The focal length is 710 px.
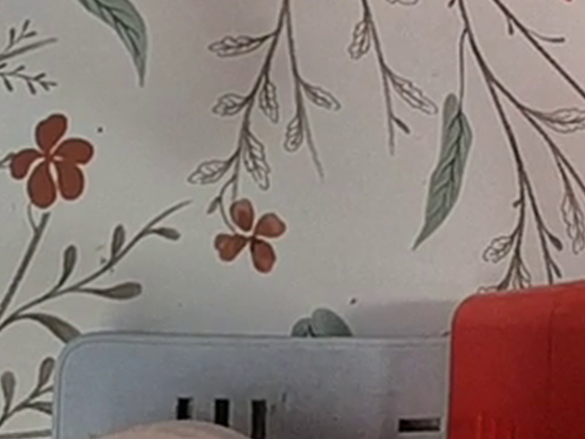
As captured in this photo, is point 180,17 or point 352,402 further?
point 180,17

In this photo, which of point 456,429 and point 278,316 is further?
point 278,316

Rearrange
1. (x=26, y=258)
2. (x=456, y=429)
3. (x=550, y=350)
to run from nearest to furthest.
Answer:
(x=550, y=350) → (x=456, y=429) → (x=26, y=258)

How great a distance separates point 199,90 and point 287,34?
0.95 inches

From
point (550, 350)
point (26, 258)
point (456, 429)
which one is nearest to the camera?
point (550, 350)

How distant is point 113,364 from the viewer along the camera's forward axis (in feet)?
0.389

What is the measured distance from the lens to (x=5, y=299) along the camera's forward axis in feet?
0.471

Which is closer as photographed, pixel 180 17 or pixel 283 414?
pixel 283 414

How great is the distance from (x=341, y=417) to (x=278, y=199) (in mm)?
51

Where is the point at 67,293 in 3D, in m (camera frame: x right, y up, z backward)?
(-0.047, -0.016, -0.145)

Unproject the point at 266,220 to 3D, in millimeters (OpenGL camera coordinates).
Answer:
(-6, 0, -152)

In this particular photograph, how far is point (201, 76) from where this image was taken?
6.09 inches

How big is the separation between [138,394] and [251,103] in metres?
0.069

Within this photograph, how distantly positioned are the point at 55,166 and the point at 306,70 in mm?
60

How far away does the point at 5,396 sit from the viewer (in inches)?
5.54

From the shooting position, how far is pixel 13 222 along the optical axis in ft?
0.479

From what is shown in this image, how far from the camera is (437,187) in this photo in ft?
0.514

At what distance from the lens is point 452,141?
15.9cm

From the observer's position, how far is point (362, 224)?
154 millimetres

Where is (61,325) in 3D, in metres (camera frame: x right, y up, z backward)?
(-0.048, -0.023, -0.144)

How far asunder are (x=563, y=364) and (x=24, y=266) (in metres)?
0.111

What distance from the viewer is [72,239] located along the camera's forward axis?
5.79 inches
